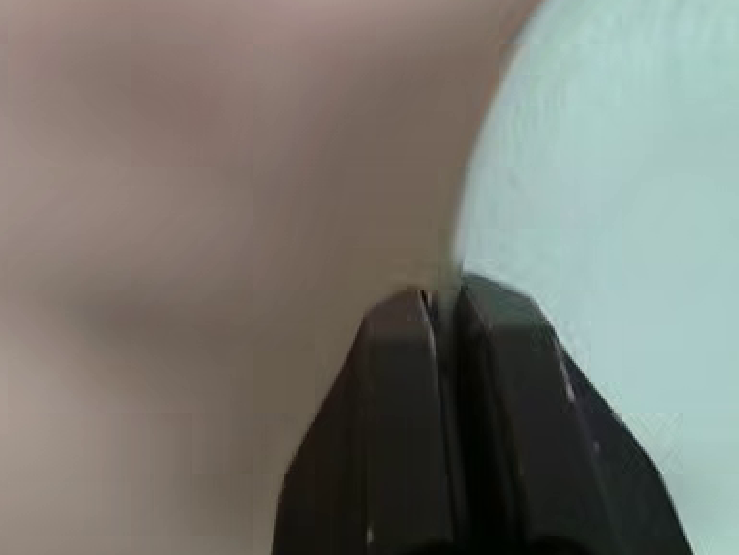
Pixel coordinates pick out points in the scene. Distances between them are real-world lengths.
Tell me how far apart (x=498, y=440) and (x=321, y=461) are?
0.052 ft

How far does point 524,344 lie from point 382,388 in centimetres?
1.5

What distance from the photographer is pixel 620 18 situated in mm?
135

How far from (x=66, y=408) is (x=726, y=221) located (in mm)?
132

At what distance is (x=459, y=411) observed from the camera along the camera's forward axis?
7.9cm

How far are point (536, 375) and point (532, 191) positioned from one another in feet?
0.197

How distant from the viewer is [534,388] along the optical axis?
7.0cm

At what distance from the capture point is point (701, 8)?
144 mm

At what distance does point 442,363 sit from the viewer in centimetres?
8.4

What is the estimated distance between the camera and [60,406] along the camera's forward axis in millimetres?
143

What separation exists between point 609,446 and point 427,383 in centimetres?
1.7

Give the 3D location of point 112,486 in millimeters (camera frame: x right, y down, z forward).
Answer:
(-47, 38, 137)

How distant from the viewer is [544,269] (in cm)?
12.4

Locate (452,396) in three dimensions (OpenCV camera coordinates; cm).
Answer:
(0.9, 1.3, 8.1)

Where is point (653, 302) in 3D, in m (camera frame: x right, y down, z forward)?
(0.051, 0.004, 0.136)

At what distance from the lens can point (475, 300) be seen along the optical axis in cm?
8.4

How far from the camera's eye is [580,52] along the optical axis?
0.430ft

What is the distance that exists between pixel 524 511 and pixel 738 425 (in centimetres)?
9.9
